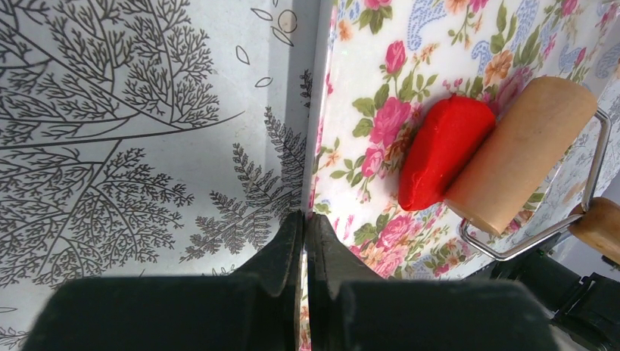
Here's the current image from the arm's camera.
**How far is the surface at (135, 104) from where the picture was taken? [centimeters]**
9.6

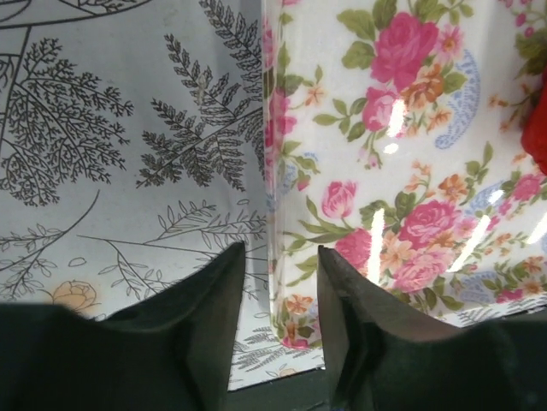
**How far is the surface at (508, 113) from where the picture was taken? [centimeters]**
15.5

